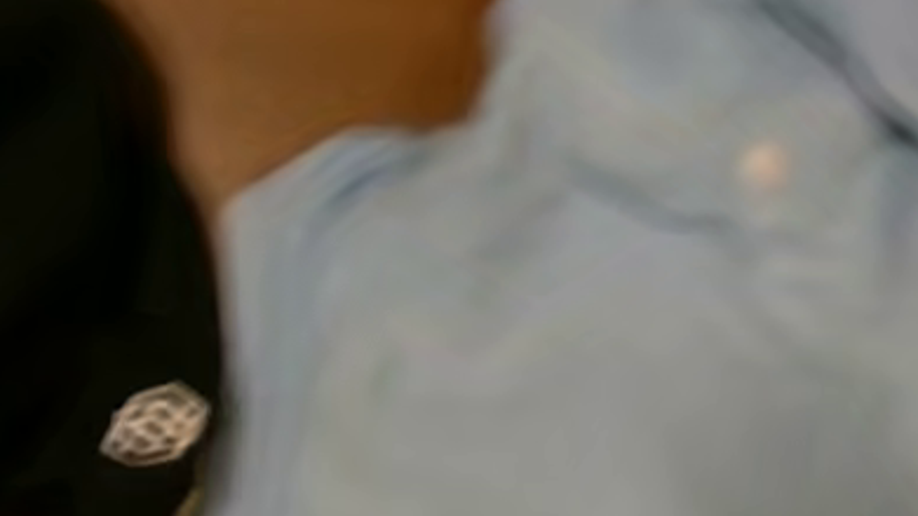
- So in this shot, is the black garment located at (3, 273) right or left of the small white logo?
- Left
- In the frame, is the black garment located at (3, 273) to the right or to the left of the blue cloth located at (785, 334)?
- Left
- Would the robot find the small white logo narrow enough for its fingers, which open to 50 millimetres?
- Yep
- Which direction on screen, down or up, brings the small white logo to the black garment located at (3, 273)?
- Up
- Regarding the picture, is the small white logo down or up from the blue cloth located at (785, 334)?
- Down
